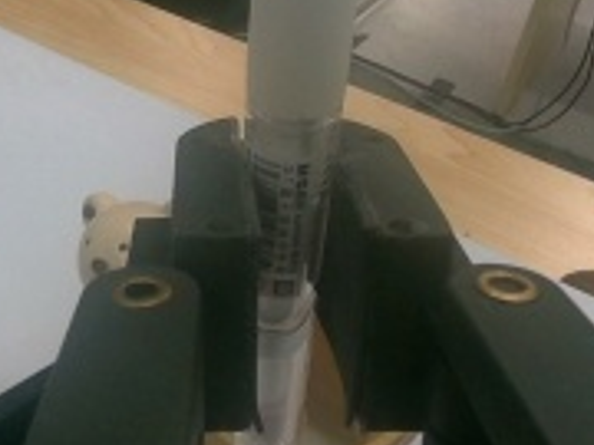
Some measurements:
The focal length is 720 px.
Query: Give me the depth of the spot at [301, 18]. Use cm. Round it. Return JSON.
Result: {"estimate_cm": 8}
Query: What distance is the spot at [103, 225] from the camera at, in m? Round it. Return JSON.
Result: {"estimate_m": 0.15}
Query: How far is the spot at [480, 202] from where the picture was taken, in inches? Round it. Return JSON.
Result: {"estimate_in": 14}
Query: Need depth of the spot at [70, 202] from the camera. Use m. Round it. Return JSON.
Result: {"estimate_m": 0.29}
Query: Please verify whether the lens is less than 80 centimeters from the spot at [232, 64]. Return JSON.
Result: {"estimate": true}
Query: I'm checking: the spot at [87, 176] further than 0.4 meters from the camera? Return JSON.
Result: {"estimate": false}
